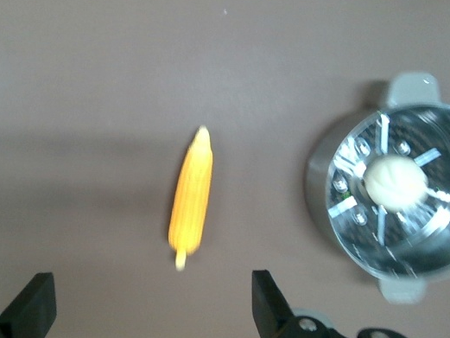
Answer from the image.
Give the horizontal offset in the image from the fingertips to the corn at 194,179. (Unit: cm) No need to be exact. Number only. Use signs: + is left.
-4
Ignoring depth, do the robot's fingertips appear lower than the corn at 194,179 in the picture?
yes
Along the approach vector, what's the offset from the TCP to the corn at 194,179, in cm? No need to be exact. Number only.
30
